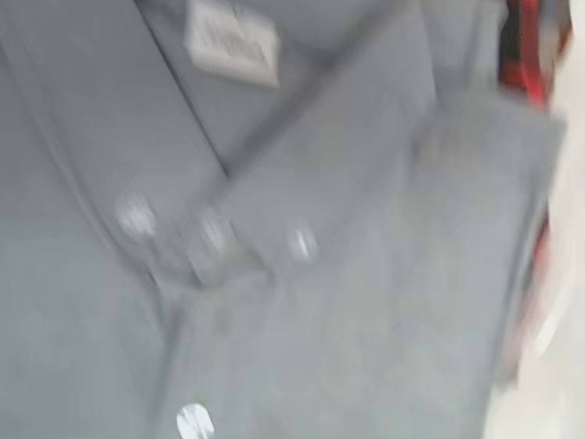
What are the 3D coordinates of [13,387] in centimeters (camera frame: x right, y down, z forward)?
(-8.9, 5.1, 18.4)

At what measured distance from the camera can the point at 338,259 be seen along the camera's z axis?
200mm

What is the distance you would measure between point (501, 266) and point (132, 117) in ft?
0.509

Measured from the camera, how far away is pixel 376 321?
0.684 ft

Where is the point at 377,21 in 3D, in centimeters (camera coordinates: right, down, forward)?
(3.5, -7.3, 20.4)

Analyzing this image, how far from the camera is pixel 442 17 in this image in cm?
21.1

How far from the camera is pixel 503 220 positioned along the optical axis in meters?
0.215

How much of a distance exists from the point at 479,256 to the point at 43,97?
0.560 feet

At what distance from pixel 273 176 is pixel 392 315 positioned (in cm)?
7.2

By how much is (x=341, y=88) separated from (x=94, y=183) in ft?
0.300

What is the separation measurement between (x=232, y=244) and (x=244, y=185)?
0.065 ft

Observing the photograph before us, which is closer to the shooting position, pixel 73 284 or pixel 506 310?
pixel 73 284

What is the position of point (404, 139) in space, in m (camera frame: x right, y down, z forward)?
(0.046, -0.030, 0.206)

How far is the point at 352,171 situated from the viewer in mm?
198

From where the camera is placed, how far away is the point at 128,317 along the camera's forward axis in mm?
188

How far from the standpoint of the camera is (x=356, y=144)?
0.650 feet

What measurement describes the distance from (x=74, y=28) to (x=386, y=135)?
0.113 metres

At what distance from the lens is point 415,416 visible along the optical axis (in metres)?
0.218

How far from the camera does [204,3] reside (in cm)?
19.3
